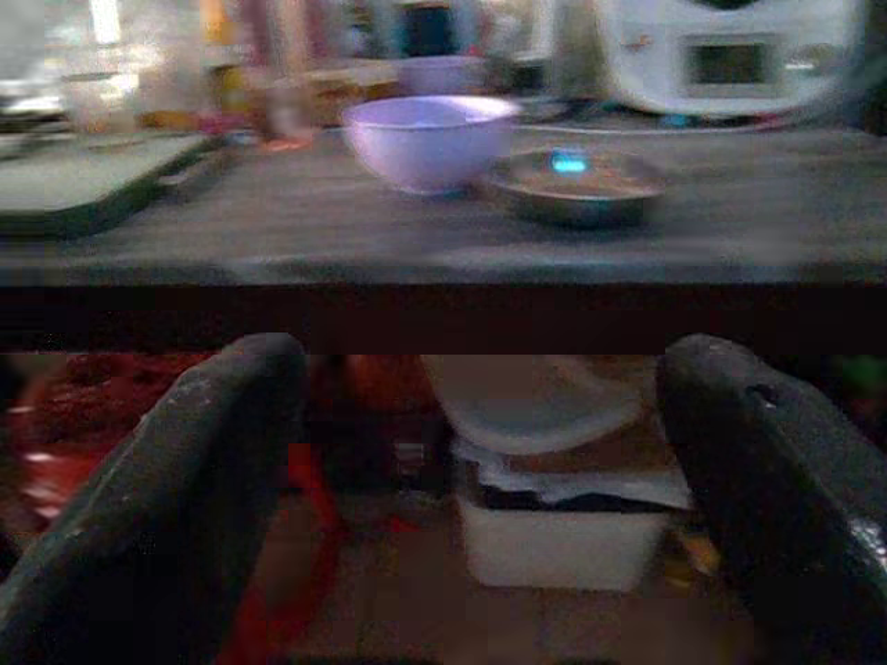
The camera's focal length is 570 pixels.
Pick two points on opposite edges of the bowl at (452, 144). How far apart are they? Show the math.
Actual size ≈ 12.6 cm
Edges: (351, 144), (509, 144)
Apparent size = 509 − 351 = 158 px
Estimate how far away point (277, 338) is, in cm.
9.4
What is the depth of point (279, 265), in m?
0.356
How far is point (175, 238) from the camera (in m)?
0.398
